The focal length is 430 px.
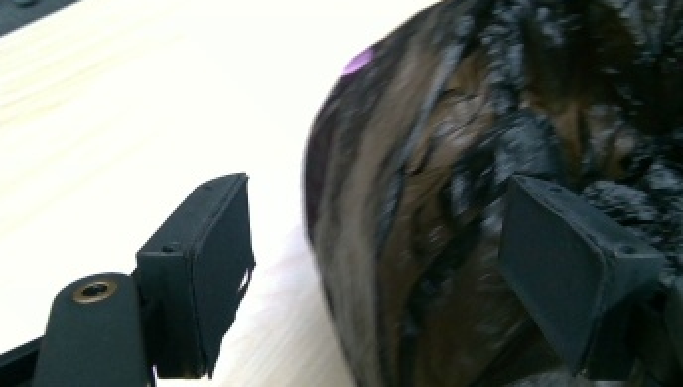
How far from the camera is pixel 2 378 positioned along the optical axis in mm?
61

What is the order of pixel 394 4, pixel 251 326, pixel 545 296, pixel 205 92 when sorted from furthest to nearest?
1. pixel 394 4
2. pixel 205 92
3. pixel 251 326
4. pixel 545 296

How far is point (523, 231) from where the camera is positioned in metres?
0.091

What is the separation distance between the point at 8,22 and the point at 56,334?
1.763 m

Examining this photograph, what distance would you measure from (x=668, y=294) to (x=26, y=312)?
1.021 ft

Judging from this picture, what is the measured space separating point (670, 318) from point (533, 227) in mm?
29

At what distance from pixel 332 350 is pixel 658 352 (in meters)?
0.206

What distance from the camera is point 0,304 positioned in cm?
26.0

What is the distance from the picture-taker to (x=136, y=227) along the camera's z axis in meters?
0.290

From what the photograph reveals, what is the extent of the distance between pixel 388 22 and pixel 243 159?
0.204 metres

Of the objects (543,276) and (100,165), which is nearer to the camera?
(543,276)

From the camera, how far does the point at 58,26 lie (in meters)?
0.397

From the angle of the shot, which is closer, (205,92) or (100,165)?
(100,165)

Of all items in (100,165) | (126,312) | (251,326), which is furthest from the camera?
(100,165)

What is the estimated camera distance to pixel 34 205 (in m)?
0.297

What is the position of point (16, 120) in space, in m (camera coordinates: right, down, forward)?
(-0.256, -0.058, 0.337)

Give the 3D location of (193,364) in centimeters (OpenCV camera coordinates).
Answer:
(-2.6, 3.0, 7.5)

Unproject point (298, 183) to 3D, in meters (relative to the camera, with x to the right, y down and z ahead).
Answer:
(-0.031, -0.007, 0.312)

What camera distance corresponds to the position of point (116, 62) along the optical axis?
374mm

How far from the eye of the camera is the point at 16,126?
33.3cm

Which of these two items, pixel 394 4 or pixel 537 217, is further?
pixel 394 4

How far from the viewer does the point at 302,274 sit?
0.275 meters

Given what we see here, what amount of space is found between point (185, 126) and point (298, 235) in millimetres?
133
